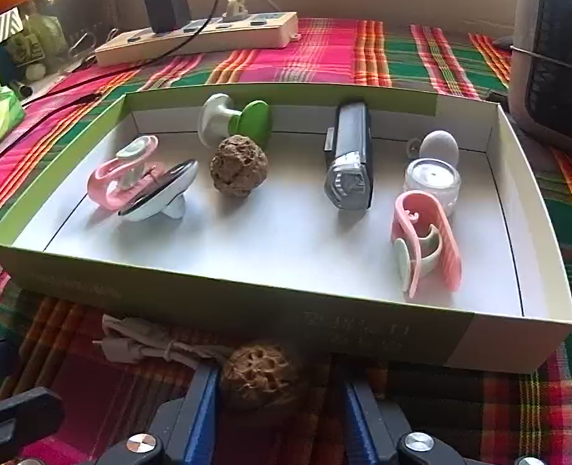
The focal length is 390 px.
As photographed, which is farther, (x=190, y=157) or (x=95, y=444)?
(x=190, y=157)

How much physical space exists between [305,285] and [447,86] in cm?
23.9

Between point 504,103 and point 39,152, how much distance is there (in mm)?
383

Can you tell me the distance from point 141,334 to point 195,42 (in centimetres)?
36.9

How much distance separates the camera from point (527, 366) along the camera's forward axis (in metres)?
0.112

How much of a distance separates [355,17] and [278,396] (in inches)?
22.02

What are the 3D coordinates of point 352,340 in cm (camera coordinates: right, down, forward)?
(2.2, 3.5, 12.1)

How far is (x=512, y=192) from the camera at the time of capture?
6.51 inches

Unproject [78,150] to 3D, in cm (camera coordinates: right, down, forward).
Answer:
(-12.2, -5.2, 20.3)

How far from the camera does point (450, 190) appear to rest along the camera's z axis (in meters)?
0.163

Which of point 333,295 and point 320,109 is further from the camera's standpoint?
point 320,109

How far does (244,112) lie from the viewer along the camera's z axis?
19.9 cm

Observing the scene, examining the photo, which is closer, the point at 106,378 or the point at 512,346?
the point at 512,346

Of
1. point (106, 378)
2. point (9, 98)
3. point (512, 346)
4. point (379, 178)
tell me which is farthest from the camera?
point (9, 98)

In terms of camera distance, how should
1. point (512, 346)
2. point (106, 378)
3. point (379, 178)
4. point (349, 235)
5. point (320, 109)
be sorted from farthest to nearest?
point (320, 109) → point (379, 178) → point (349, 235) → point (106, 378) → point (512, 346)

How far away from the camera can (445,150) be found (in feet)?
0.599

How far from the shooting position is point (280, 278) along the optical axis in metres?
0.159

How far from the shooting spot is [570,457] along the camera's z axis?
9.1 cm

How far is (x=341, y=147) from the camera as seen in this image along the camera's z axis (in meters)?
0.178

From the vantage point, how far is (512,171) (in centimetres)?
16.5

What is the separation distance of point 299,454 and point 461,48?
43.5 centimetres

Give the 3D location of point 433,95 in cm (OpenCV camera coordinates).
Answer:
(8.2, -7.8, 19.8)

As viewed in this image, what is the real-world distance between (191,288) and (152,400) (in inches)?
1.83
